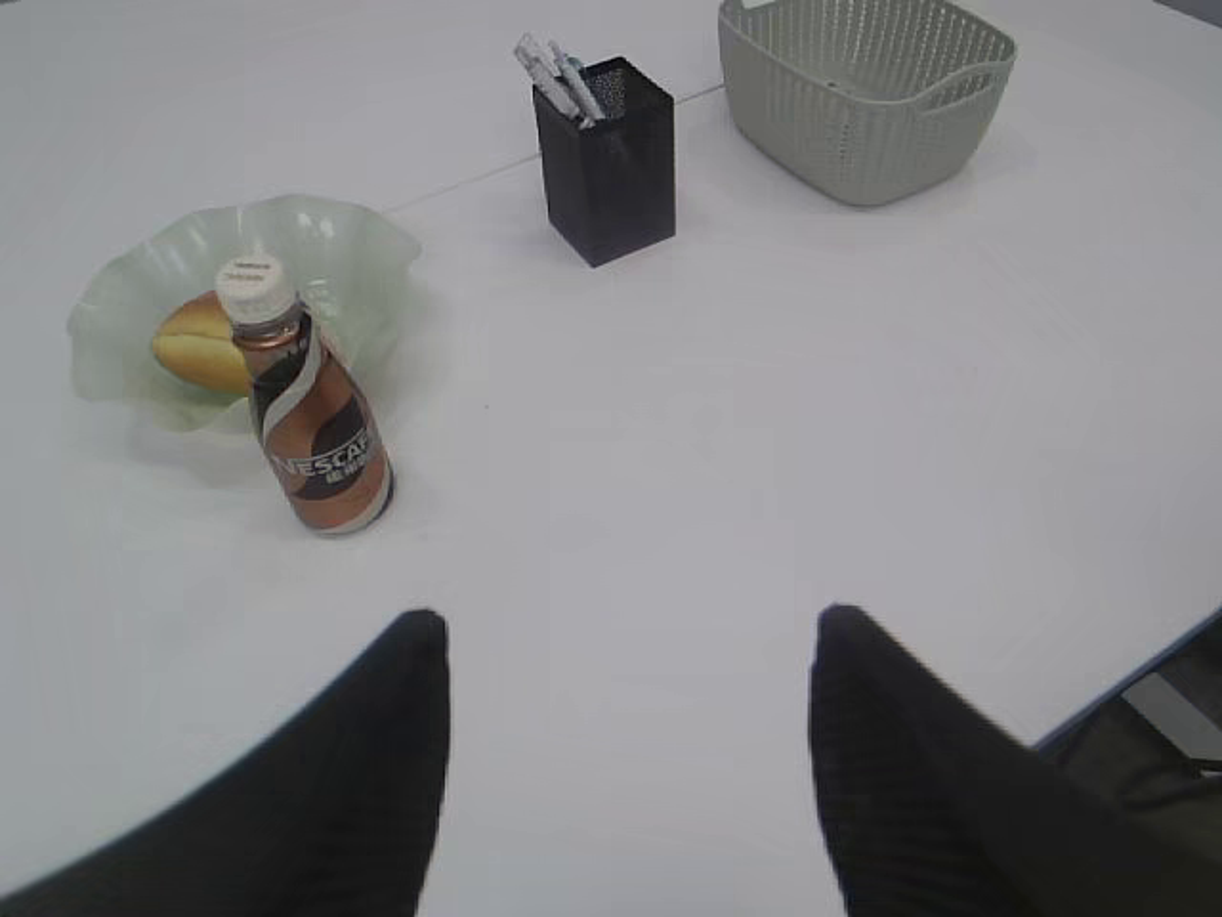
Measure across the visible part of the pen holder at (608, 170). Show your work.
Real span ~ 13.1 cm
Edge pixels: (598, 64), (623, 255)
Span in the image = sqrt((623 - 598)**2 + (255 - 64)**2) = 193 px
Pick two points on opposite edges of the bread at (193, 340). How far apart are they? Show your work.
Real span ~ 5.3 cm
Edge pixels: (178, 310), (218, 391)
Span in the image = sqrt((218 - 178)**2 + (391 - 310)**2) = 90 px
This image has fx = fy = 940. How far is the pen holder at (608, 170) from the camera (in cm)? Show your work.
Distance from the camera = focal length * real span / span in the image = 940 * 13.1 / 193 = 63.8 cm
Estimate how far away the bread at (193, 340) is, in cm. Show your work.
Distance from the camera = focal length * real span / span in the image = 940 * 5.3 / 90 = 55.4 cm
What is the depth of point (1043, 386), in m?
0.568
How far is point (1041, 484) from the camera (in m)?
0.520
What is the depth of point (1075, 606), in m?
0.469
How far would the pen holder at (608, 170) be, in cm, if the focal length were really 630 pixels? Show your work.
Distance from the camera = focal length * real span / span in the image = 630 * 13.1 / 193 = 42.8 cm
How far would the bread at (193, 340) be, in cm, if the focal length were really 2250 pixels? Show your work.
Distance from the camera = focal length * real span / span in the image = 2250 * 5.3 / 90 = 132.5 cm
